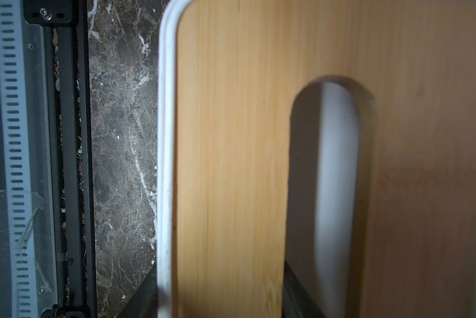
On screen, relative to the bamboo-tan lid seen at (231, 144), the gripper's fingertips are lower.
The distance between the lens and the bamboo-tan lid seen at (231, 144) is 3 inches.
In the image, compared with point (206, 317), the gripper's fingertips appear higher.
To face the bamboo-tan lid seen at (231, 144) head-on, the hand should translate 0 inches to the right and 2 inches up.
